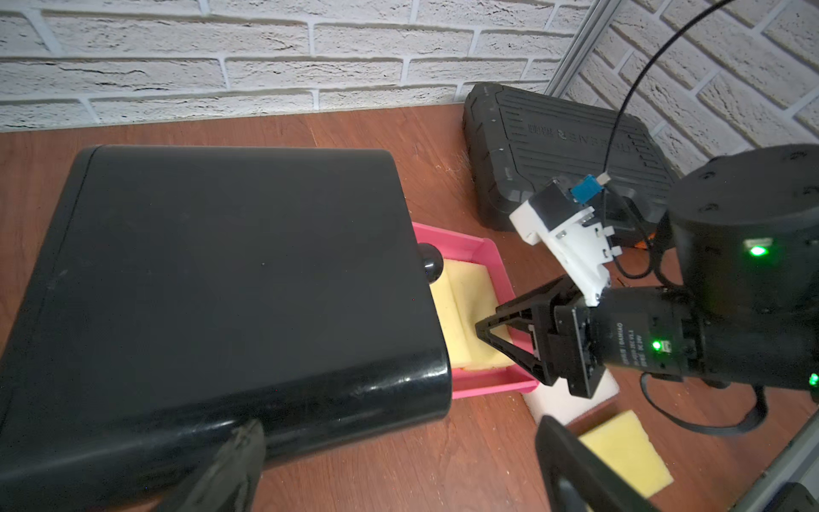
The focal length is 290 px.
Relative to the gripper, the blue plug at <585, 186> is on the right.
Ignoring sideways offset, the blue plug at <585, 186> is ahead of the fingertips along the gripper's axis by 167 mm.
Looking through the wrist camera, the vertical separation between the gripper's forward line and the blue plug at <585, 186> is 37 mm up.
